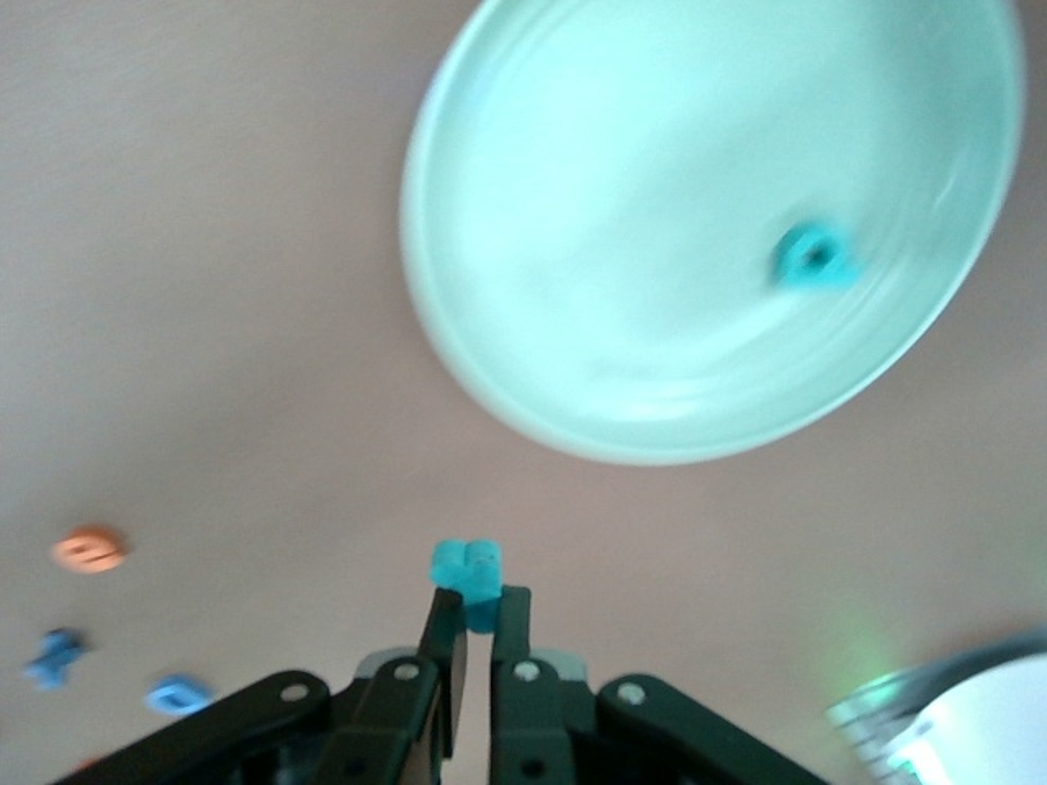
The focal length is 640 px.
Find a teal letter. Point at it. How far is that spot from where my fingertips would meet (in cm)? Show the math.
Where the fingertips would meet: at (485, 625), depth ≈ 16.4 cm
Teal letter: at (465, 571), depth ≈ 14.9 cm
Forward = object depth - fingertip depth = 14.9 - 16.4 = -1.5 cm
Right of the fingertips ≈ -0.4 cm
Down from the fingertips ≈ -1.8 cm
Distance = sqrt(forward^2 + right^2 + down^2) = sqrt((-1.5)^2 + (-0.4)^2 + (-1.8)^2) = 2.4 cm
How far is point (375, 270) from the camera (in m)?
0.239
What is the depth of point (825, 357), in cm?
25.1
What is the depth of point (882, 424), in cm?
29.7
